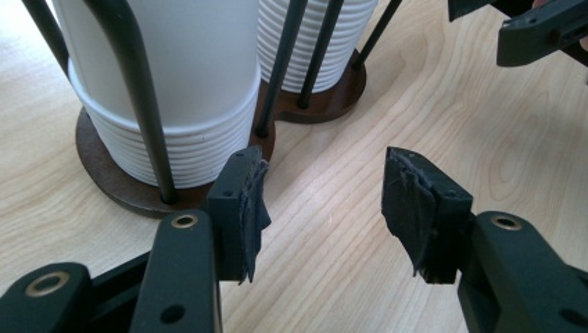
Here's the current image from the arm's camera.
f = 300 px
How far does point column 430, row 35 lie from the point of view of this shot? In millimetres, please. I'd say 308 millimetres.
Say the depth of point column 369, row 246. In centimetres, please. Roughly 17.5 centimetres from the viewpoint.
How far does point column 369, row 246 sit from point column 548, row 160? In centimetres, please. Looks like 19.5 centimetres.
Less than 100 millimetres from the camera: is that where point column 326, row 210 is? No
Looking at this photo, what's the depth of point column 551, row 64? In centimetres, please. It's about 33.7 centimetres away.
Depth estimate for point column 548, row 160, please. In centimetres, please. The camera is 25.3 centimetres from point column 548, row 160.
